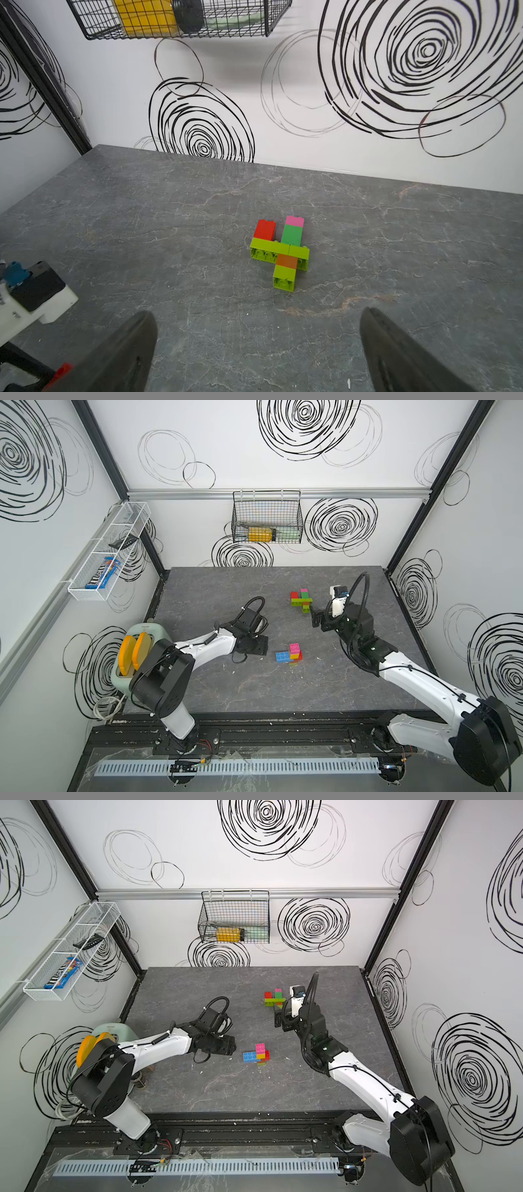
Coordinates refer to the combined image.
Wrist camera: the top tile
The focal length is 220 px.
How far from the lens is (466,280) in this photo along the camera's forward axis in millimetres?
337

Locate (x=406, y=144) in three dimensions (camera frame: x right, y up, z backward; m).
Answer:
(0.296, 0.099, -0.454)

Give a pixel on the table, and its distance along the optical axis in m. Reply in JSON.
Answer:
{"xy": [120, 220], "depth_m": 0.465}

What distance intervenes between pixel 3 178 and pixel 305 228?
75.8cm

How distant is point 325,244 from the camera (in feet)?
1.299

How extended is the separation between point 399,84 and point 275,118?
24.1 cm

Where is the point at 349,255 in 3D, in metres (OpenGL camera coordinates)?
(0.150, -0.095, -0.377)

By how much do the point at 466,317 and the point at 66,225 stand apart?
0.722 m

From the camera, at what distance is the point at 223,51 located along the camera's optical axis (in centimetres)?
45.0

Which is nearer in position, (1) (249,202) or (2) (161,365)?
(2) (161,365)

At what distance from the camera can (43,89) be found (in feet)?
1.944

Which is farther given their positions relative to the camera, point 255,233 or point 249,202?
point 249,202

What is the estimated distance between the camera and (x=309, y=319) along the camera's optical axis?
311mm

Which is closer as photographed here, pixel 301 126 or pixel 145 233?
pixel 145 233

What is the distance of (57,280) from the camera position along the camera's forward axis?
8.29 inches

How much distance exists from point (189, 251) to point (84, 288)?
0.176 m

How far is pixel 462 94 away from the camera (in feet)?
1.246

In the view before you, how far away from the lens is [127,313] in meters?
0.330
